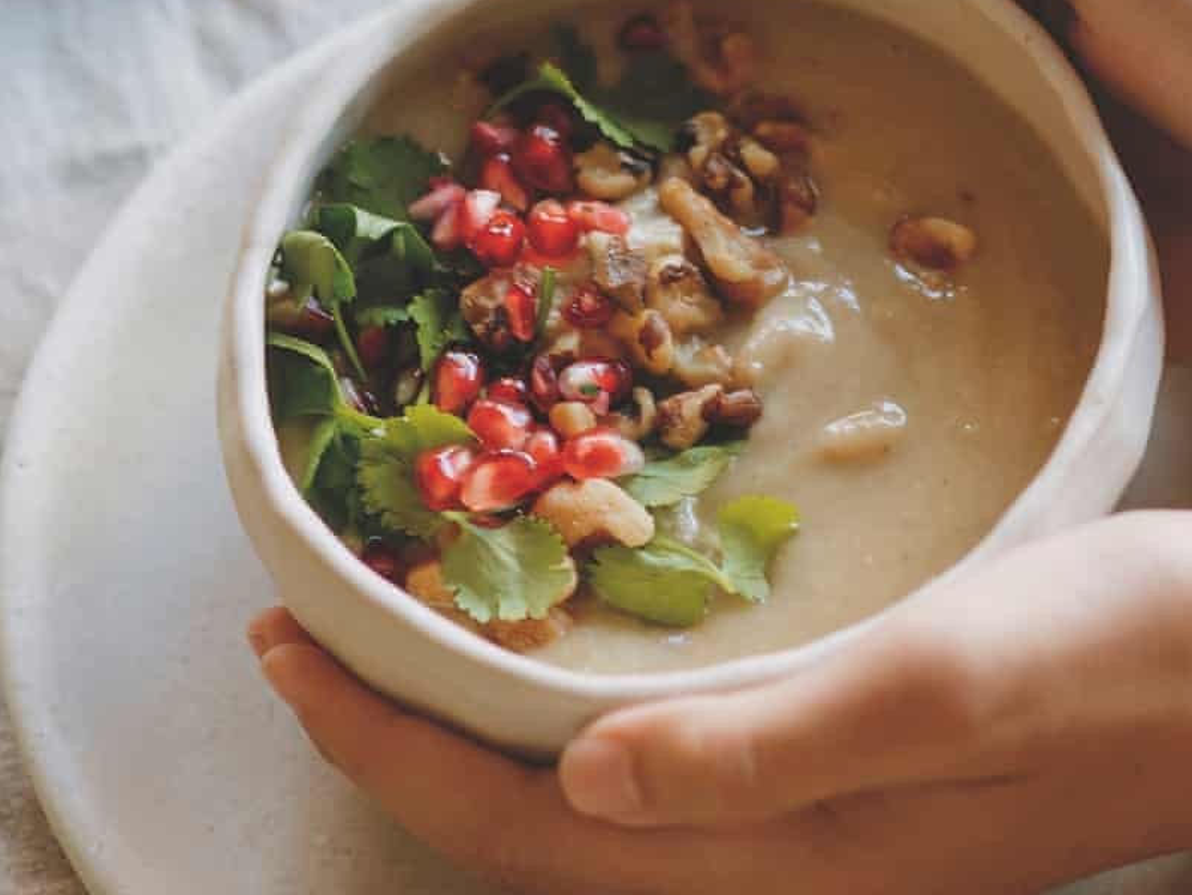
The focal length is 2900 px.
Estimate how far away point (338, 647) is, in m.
0.448
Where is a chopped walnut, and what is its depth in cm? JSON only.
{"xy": [726, 247], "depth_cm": 47.8}
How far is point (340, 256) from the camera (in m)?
0.467
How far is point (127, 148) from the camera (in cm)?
61.1
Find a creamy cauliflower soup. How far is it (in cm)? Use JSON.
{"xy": [682, 328], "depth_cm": 47.5}
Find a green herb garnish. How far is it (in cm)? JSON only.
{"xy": [506, 567], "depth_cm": 44.4}
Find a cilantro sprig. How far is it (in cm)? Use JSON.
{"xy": [691, 569], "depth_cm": 44.6}
